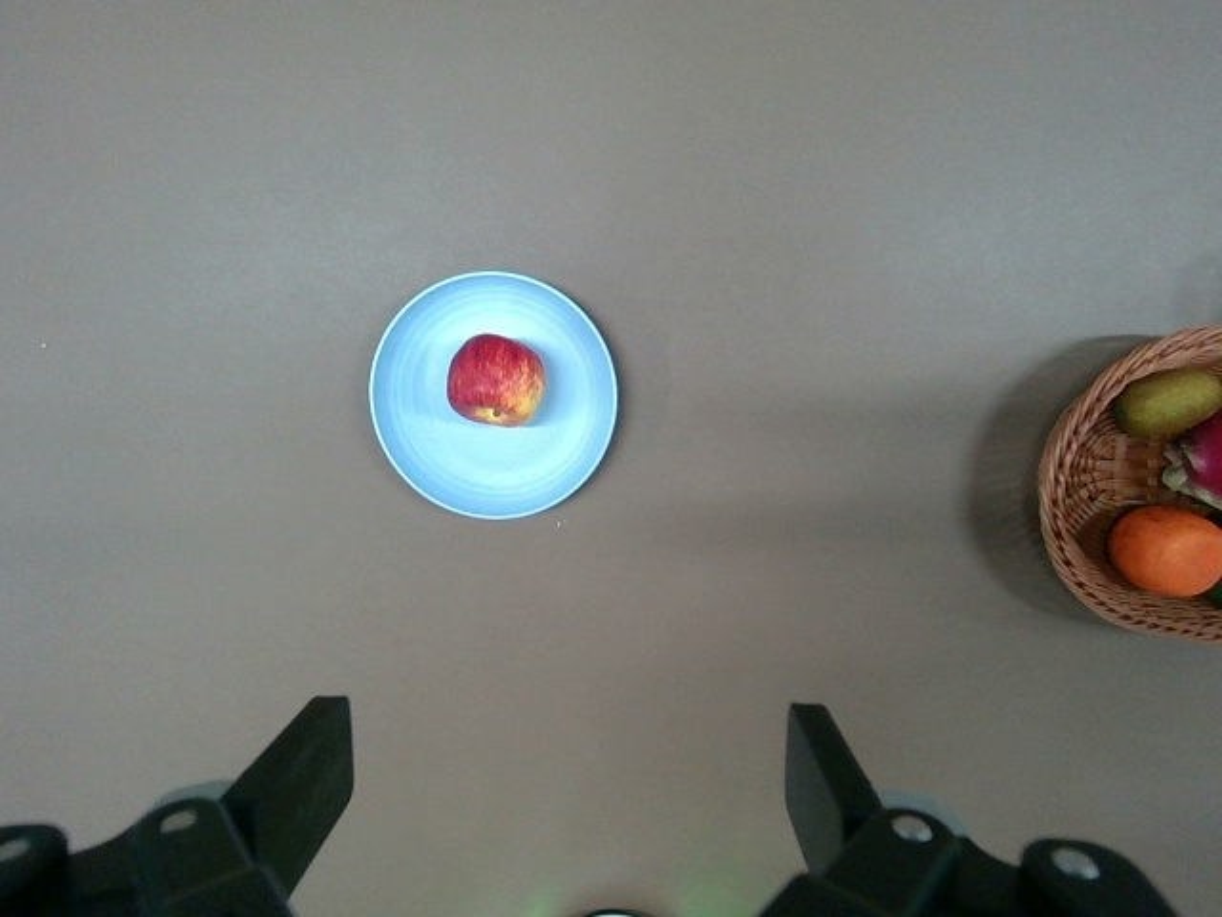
Photographed from the same distance, which would take up more pixels in the image, the blue plate at (478, 469) or the apple? the blue plate
Suppose the yellow-green fruit at (1159, 405) gets carried past the apple to its far side. Would it go left or right across the image? left
To stop the apple from being pushed sideways into the yellow-green fruit at (1159, 405), which side of the apple should a stopper go on, right or left, as the camera sees it? right
If your backpack had only a little room left, which would be easier to squeeze in: the blue plate at (478, 469) or the apple? the apple
